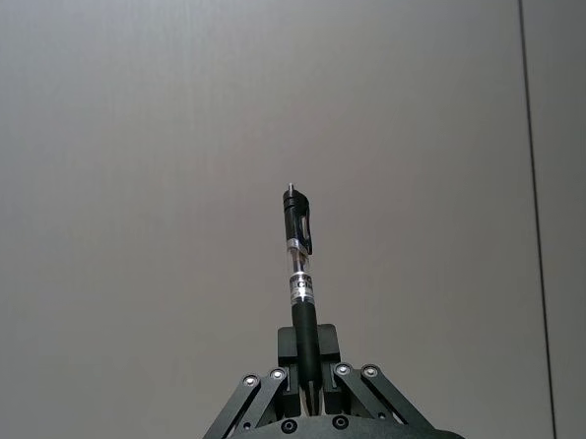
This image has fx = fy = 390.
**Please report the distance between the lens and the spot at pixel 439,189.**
17 in

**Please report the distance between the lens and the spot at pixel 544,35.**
19 in

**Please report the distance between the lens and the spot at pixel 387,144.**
16 in

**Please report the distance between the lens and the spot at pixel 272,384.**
6 in

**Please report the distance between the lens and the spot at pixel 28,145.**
13 in

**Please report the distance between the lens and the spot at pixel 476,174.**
18 in

